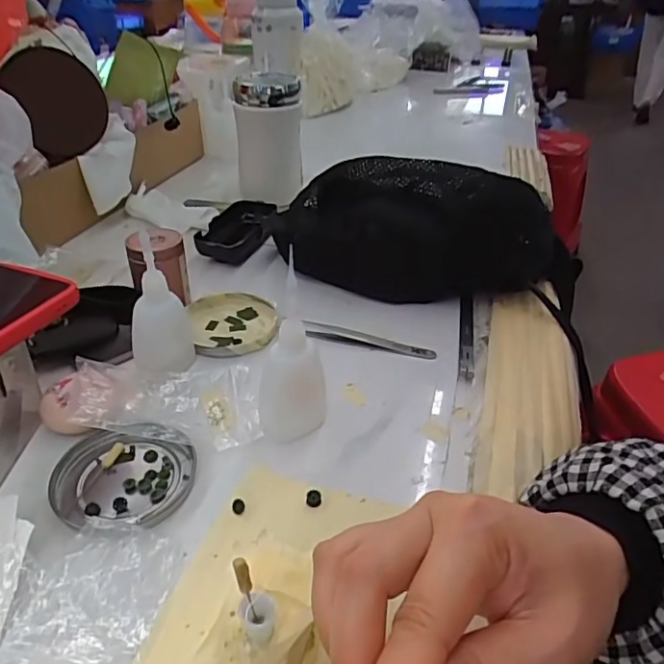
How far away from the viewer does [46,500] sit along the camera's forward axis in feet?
1.00

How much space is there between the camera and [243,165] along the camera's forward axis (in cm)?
72.9

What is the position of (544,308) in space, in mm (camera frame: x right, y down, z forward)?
(184, -20, 475)

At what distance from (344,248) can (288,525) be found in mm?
241

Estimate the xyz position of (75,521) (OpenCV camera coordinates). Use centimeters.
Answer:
(-13.9, 10.3, 29.8)

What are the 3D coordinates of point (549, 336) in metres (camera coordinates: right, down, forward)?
(0.178, 0.004, 0.450)

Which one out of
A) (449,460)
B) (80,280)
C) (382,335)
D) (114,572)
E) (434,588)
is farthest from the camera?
(80,280)

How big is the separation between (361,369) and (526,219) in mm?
201

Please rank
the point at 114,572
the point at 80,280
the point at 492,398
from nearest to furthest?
1. the point at 114,572
2. the point at 492,398
3. the point at 80,280

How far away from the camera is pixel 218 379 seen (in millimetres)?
397

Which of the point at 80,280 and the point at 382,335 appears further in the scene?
the point at 80,280

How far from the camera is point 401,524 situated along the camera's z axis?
0.20 metres

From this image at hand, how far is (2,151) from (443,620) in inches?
19.56

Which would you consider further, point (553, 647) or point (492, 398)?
point (492, 398)

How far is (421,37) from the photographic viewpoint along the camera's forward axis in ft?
4.31

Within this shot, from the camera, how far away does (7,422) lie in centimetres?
32.8

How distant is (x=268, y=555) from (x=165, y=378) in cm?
17.6

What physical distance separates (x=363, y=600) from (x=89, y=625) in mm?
148

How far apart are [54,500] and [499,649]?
0.810 ft

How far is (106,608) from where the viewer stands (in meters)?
0.26

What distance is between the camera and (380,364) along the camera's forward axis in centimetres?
42.1

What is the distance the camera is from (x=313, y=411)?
348 millimetres

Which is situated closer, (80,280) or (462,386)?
(462,386)
